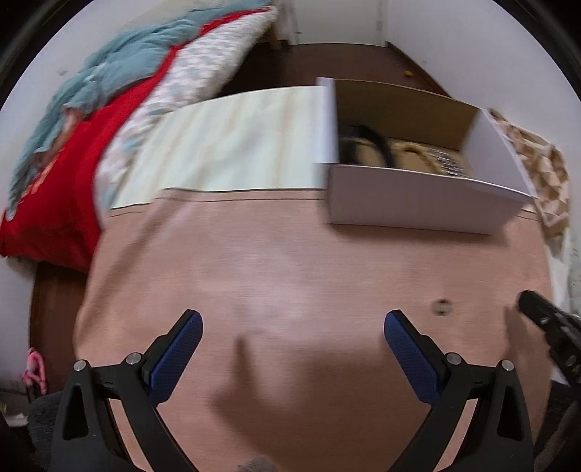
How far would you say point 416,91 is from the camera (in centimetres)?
15.0

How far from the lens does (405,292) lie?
0.497ft

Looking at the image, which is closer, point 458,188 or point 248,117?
point 458,188

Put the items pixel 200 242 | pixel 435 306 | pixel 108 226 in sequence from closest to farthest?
pixel 435 306, pixel 200 242, pixel 108 226

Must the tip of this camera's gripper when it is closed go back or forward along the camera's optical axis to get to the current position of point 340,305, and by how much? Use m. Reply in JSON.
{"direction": "forward", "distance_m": 0.024}

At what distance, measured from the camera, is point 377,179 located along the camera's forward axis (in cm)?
12.1

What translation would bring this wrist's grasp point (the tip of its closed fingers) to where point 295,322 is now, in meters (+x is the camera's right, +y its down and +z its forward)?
(0.003, 0.020, 0.023)

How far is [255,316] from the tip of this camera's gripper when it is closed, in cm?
4.2

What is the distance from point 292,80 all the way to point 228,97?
111.4 cm

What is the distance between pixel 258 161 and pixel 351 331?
0.182 meters

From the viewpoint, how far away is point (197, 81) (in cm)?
35.6

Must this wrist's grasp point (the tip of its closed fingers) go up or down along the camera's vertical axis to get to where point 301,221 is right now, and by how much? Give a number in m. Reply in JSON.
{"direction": "up", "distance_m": 0.056}

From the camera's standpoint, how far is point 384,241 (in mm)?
169

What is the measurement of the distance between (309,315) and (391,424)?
0.110 metres

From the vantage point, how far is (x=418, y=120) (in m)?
0.180

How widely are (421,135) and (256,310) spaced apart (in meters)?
0.246

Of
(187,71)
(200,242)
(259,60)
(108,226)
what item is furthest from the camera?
(259,60)

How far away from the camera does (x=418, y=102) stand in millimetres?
160

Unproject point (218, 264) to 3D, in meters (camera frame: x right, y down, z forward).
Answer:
(-0.061, 0.015, 0.178)

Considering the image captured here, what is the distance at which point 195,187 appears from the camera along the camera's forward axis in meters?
0.209

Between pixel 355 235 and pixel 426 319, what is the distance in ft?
0.293

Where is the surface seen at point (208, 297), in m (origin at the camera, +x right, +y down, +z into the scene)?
(-0.067, 0.041, 0.167)

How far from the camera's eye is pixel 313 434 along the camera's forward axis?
4.63 inches

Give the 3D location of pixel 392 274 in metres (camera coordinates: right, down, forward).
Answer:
(0.077, 0.022, 0.158)

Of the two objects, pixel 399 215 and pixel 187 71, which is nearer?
pixel 399 215

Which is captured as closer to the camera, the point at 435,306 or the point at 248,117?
the point at 435,306

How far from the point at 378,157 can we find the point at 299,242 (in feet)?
0.401
